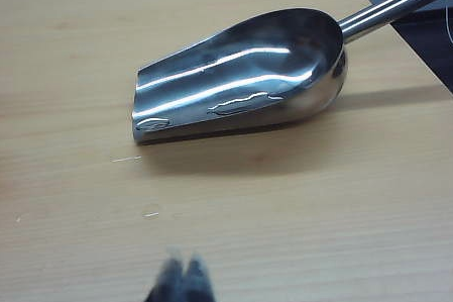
[request] is the gripper right of the steel scoop @ (253, 73)
(Y/N)
[reply] N
